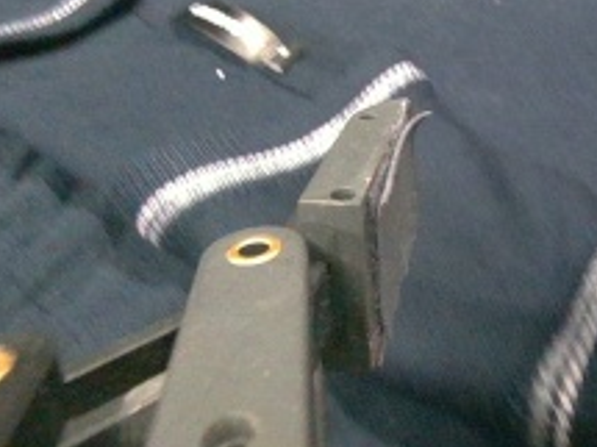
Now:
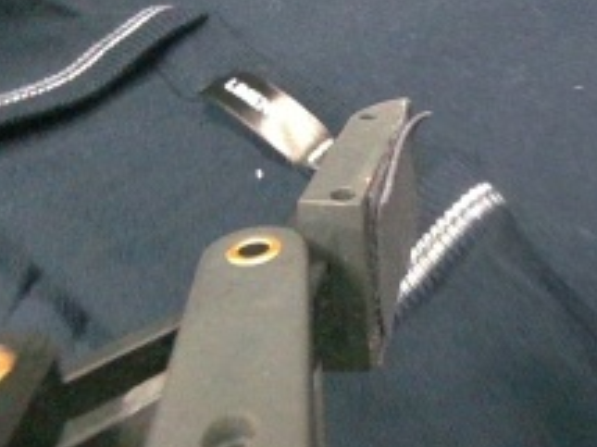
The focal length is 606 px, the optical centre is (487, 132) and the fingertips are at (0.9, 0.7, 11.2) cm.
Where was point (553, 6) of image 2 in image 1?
out of view
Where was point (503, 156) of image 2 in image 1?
[430, 54]
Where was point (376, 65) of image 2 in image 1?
out of view
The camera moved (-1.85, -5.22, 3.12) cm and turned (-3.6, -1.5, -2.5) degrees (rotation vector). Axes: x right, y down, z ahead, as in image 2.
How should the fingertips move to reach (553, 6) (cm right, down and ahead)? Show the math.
Match in image 1: out of view, so can't triangulate
Depth ≈ 22.6 cm
Right of the camera = (x - centre x) · depth / focal length = (553 - 487) · 22.6 / 606 = 2.5 cm
Down from the camera = (y - centre y) · depth / focal length = (6 - 132) · 22.6 / 606 = -4.7 cm
From the fingertips = (right, down, depth) - fingertips = (2.5, -4.7, 22.6) - (0.9, 0.7, 11.2) = (1.6, -5.4, 11.4) cm
Would the fingertips close on that exact spot? no
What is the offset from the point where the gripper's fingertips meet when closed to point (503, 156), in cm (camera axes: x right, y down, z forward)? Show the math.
Match in image 1: (430, 54)
Lens distortion: small
With the camera's turn undone = (430, 54) rotated by (3.6, 1.5, 2.5) degrees = (450, 13)
Disparity in y = 13 - 156 = -143 px
Pixels from centre = 13 - 132 = -119 px
Depth = (focal length · move down - pixels from centre · move ahead) / disparity = (606 · (-5.22) - (-119) · 3.12) / (-143) = (-3163.32 - (-371.28)) / (-143) = -2792.04 / (-143) = 19.5 cm
Right of the camera = (x - centre x) · depth / focal length = (503 - 487) · 19.5 / 606 = 0.5 cm
Down from the camera = (y - centre y) · depth / focal length = (156 - 132) · 19.5 / 606 = 0.8 cm
From the fingertips = (right, down, depth) - fingertips = (0.5, 0.8, 19.5) - (0.9, 0.7, 11.2) = (-0.4, 0.1, 8.3) cm
Would the fingertips close on that exact spot? no
